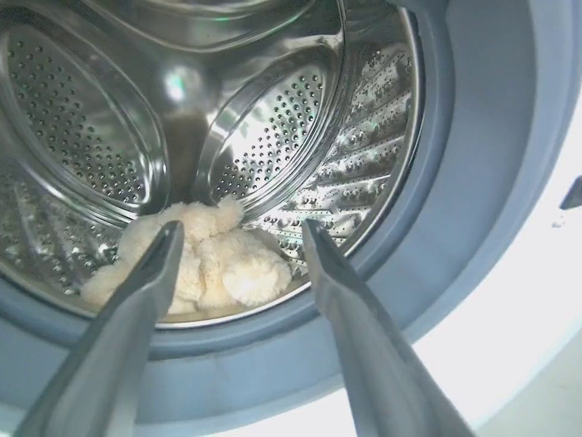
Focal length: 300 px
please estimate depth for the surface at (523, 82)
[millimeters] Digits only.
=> 144
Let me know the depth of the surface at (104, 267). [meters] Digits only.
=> 0.279
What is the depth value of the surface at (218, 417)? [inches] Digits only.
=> 7.9
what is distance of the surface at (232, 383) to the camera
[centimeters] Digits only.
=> 22.4
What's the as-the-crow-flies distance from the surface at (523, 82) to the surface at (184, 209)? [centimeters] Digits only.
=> 30.9
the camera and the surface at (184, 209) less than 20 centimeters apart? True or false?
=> False
